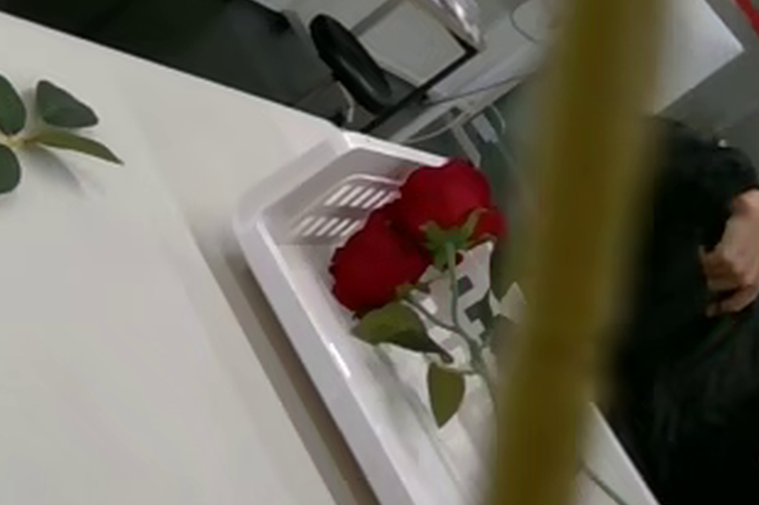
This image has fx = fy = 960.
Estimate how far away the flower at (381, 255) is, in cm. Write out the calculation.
Actual size ≈ 7.0 cm
Edges: (334, 287), (408, 238)
Size in the image = √((408 − 334)² + (287 − 238)²) = 89 px
Depth = focal length × actual size / size in the image = 960 × 7.0 / 89 = 75.5 cm
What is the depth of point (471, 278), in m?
0.855
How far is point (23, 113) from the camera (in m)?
0.565
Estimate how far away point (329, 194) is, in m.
0.717
